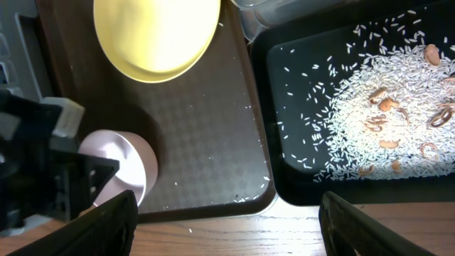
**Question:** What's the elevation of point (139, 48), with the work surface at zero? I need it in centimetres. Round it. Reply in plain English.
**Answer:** Its height is 0 cm.

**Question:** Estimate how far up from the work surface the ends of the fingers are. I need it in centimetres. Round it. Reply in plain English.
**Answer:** The tips are 19 cm up.

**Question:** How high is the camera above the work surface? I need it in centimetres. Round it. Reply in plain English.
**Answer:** It's 28 cm up.

